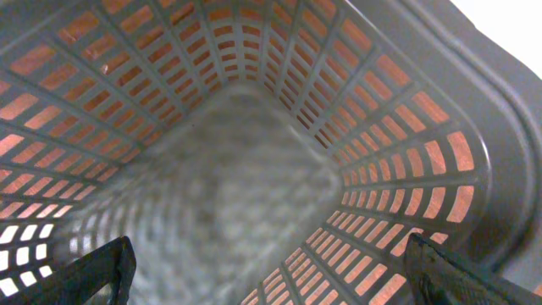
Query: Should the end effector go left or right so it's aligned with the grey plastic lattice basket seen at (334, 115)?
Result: Right, no doubt.
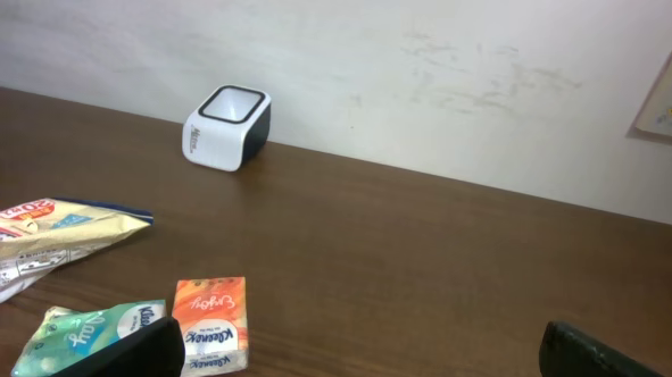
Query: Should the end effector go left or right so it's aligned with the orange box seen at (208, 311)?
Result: Left, no doubt.
